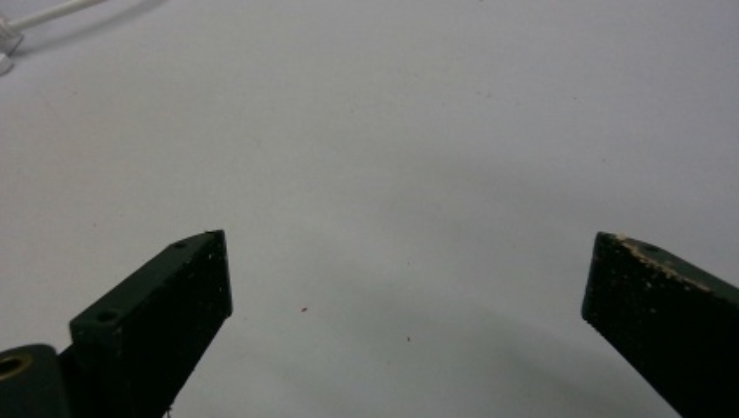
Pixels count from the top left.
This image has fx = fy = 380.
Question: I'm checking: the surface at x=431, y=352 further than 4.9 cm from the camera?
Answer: Yes.

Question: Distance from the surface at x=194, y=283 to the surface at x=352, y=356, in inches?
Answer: They're about 2.6 in apart.

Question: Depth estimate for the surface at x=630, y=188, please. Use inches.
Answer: The depth is 5.8 in.

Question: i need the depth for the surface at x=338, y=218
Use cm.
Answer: It's about 15.5 cm away.

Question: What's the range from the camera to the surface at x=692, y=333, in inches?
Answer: About 2.4 in.

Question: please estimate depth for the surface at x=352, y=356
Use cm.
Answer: Roughly 12.3 cm.

